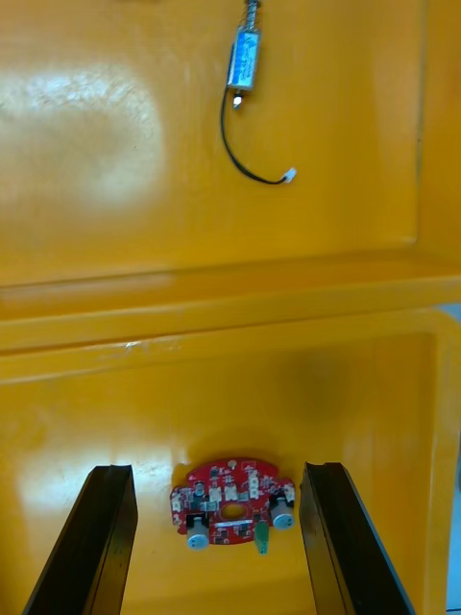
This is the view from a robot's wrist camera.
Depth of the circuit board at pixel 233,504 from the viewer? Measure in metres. 0.279 metres
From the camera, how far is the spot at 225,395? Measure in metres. 0.263 metres
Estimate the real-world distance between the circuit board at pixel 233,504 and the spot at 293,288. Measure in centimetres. 18.4 centimetres
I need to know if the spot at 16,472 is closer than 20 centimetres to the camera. no
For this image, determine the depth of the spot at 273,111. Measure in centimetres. 22.2 centimetres
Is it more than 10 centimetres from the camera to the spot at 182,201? yes
